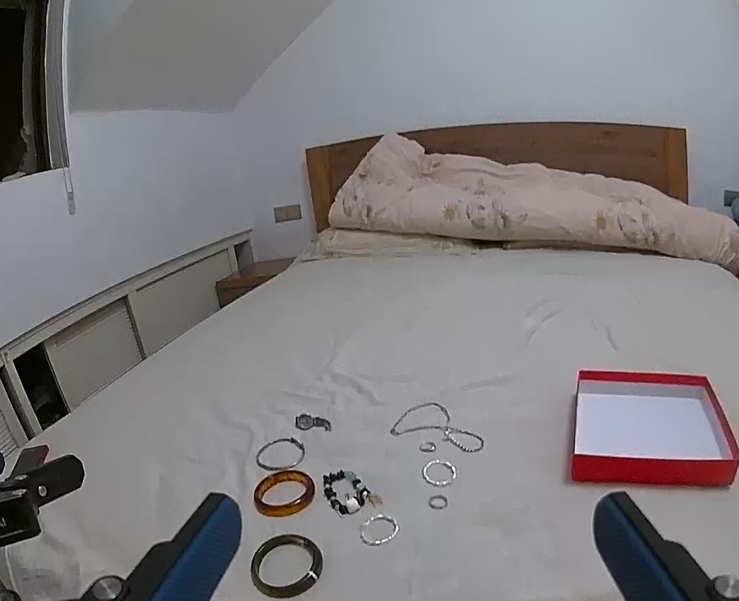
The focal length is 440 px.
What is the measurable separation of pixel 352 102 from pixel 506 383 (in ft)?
5.912

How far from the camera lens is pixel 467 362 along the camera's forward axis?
0.727m

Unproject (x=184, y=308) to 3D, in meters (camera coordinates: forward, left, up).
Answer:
(1.920, 0.870, -0.012)

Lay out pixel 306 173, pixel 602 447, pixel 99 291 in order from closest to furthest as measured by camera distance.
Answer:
1. pixel 602 447
2. pixel 99 291
3. pixel 306 173

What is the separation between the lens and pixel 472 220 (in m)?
1.543

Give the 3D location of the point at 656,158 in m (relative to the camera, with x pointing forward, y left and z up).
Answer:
(1.572, -1.243, 0.697)

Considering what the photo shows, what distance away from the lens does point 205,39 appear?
5.059ft

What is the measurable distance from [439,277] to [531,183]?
0.690 metres

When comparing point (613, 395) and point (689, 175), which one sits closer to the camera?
point (613, 395)

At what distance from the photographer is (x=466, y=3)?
1.694 meters

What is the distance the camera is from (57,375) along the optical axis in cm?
126.5

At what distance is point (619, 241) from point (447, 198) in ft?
2.174

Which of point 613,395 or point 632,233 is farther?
point 632,233

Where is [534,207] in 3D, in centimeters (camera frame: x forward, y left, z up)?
(146.1, -57.6, 35.0)

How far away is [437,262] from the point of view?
1477 millimetres

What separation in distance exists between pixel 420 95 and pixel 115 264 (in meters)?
1.518

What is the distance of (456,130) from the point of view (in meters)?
1.868

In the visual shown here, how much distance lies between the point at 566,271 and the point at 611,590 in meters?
1.061

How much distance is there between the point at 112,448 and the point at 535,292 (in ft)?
3.256

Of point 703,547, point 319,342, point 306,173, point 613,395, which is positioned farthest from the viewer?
point 306,173

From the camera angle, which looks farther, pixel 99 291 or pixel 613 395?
pixel 99 291

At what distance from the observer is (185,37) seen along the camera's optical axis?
143.9 cm

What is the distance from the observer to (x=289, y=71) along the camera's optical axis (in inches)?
81.20
